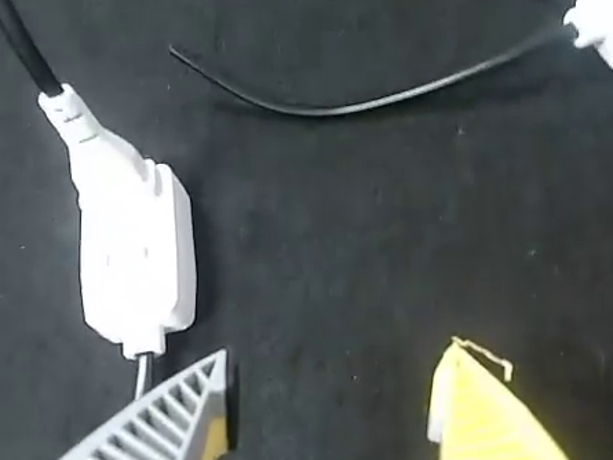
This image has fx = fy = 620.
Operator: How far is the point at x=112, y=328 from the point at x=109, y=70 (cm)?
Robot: 10.7 cm.
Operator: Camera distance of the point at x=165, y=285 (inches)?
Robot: 6.6 in.
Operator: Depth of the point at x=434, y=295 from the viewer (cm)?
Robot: 17.2 cm.
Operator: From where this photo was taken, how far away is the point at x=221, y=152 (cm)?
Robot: 20.5 cm.
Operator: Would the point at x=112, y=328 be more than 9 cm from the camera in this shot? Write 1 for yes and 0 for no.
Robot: 1
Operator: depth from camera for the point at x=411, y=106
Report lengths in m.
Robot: 0.200 m.
